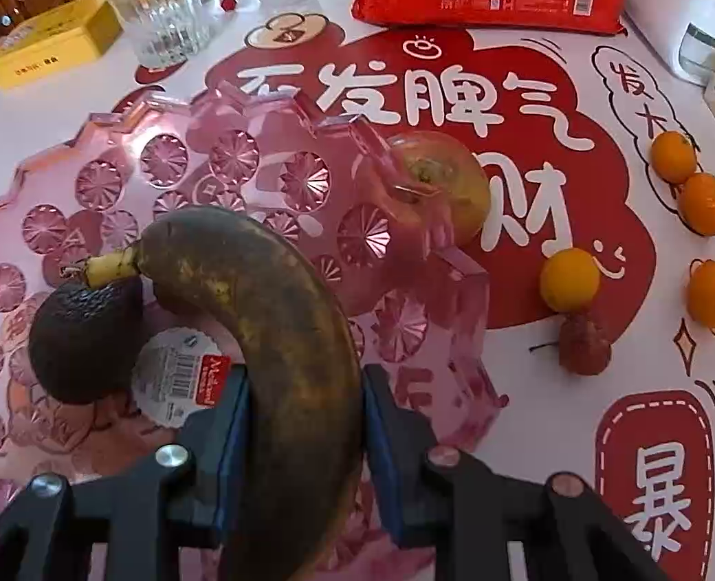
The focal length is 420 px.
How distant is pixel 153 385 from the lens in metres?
0.194

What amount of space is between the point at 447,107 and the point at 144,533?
11.75 inches

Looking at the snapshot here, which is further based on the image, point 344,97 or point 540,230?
point 344,97

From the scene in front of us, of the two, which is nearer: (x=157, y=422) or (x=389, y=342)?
(x=389, y=342)

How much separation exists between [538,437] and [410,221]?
0.123 metres

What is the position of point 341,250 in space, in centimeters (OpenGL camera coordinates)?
(-0.7, 1.8, -19.0)

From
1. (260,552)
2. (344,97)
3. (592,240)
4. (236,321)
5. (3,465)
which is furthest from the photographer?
(344,97)

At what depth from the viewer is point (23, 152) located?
0.938 ft

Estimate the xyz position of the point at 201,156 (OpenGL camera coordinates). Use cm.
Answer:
(-8.3, 7.2, -20.7)

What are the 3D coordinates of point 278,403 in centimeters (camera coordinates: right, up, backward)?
(-1.9, -2.8, -10.1)

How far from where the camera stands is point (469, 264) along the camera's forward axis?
14.6 centimetres

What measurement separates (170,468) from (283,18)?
40.5cm

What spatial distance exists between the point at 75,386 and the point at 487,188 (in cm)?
21.7

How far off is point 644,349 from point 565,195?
4.27 inches

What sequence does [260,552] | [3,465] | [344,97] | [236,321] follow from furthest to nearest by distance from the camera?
[344,97], [3,465], [236,321], [260,552]

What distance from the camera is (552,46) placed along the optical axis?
31.7cm

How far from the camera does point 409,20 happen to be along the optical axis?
12.23 inches

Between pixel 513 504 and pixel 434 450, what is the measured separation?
0.021 m

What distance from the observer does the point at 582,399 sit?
0.192m

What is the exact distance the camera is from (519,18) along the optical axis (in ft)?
1.013

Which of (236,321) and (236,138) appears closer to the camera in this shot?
(236,321)

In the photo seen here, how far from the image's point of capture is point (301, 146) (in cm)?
19.1

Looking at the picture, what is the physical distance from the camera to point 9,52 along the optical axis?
30.8 centimetres
